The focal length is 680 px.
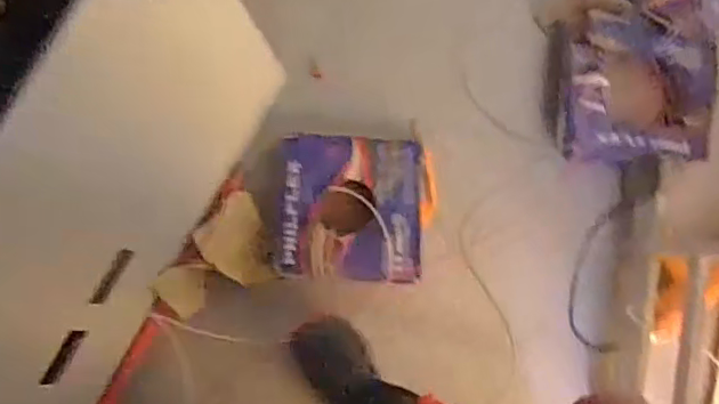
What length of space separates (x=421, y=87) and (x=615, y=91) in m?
0.468

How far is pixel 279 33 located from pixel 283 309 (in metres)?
0.571

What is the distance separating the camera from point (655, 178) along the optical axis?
1.372 m

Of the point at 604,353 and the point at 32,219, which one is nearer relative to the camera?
the point at 32,219

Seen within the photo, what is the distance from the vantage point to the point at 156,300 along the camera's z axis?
1.279 m

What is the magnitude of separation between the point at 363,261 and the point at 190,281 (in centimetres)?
34.7

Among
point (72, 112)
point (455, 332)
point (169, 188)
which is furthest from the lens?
point (455, 332)

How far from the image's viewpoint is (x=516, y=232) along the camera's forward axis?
1.410 meters

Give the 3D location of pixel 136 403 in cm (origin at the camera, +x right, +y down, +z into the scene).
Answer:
(-40.8, 36.8, 123.9)

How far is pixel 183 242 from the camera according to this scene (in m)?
1.287

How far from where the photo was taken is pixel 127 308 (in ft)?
4.071

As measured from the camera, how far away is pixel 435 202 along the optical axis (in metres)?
1.393

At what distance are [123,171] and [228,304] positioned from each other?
35.7cm

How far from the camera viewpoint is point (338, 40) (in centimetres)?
140.1

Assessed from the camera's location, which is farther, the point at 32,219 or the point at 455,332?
the point at 455,332

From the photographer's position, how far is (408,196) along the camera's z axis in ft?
4.321

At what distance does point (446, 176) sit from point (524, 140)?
0.180 metres

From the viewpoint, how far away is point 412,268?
4.263 ft

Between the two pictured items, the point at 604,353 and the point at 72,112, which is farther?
the point at 604,353

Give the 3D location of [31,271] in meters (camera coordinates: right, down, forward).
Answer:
(-0.513, 0.108, 1.059)

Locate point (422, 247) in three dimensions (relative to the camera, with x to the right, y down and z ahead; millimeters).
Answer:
(127, 90, 1358)

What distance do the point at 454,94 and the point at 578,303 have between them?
0.503m

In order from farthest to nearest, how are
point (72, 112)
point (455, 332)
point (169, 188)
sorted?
point (455, 332) > point (169, 188) > point (72, 112)
